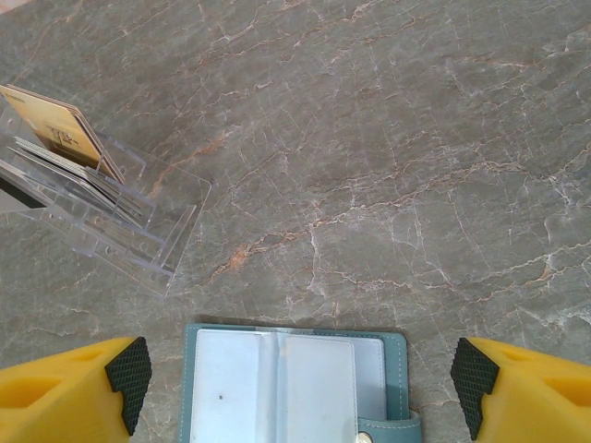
What is the projected distance from the fingertips to the orange-brown card at pixel x=60, y=129 along the approach direction?
A: 43 centimeters
B: 71 centimeters
C: 26 centimeters
D: 15 centimeters
=> D
Relative to my fingertips, how far to the side is the orange-brown card at pixel x=60, y=129?
A: right: 15 centimeters
B: left: 15 centimeters
=> B
